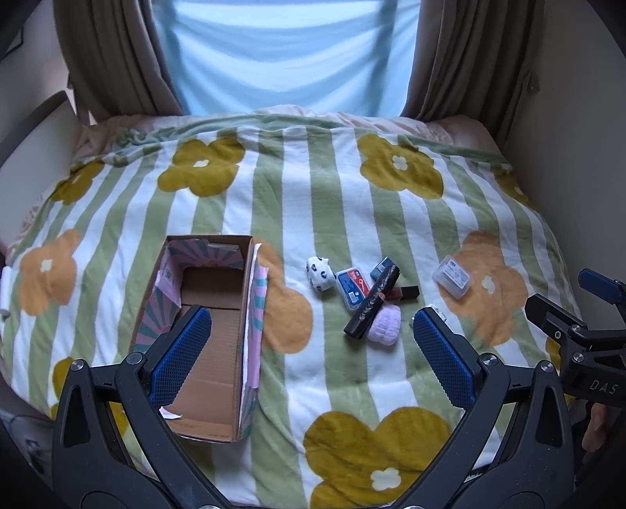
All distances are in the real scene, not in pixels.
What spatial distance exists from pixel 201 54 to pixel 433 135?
0.982 metres

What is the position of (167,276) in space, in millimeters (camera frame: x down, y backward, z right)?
(61, -357, -250)

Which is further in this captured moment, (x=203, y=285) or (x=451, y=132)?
(x=451, y=132)

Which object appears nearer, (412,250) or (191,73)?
(412,250)

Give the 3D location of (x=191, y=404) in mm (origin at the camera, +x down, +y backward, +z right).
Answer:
(259, -280, -192)

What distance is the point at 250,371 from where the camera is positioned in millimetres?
296

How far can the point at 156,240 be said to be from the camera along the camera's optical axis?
17.94 inches

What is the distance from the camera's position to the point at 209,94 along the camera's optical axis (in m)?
0.852

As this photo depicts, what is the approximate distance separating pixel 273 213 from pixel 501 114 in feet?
3.623

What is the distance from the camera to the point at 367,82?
34.58 inches

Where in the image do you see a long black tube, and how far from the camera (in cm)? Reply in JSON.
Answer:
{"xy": [371, 301], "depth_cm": 38.3}

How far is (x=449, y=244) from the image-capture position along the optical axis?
0.495 metres

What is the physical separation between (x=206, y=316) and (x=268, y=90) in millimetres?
1052

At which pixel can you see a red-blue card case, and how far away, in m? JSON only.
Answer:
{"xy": [353, 284], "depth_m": 0.425}

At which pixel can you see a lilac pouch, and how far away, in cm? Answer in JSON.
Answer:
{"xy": [385, 324], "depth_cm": 36.7}

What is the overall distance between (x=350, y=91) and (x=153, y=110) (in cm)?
85.0

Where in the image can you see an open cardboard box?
[216,334]

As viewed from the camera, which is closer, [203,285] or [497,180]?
[203,285]

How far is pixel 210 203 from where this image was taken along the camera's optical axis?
51.7 cm

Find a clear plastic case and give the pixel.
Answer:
(452, 278)

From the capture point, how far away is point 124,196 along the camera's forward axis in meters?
0.510

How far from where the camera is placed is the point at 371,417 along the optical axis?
11.10 inches

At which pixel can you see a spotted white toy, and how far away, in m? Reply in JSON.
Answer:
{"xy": [320, 269], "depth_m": 0.431}
